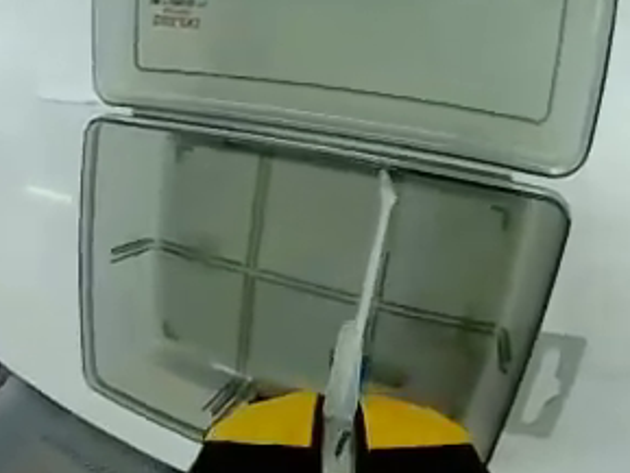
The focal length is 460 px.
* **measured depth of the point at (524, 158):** 11.5 centimetres
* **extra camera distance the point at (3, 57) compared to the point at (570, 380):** 10.7 centimetres
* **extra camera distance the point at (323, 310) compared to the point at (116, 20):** 4.5 centimetres
